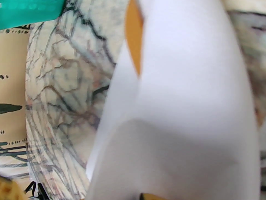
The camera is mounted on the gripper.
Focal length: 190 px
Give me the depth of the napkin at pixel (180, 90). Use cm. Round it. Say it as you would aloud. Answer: eight centimetres
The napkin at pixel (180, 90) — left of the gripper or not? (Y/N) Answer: N
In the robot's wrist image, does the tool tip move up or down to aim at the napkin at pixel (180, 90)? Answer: up
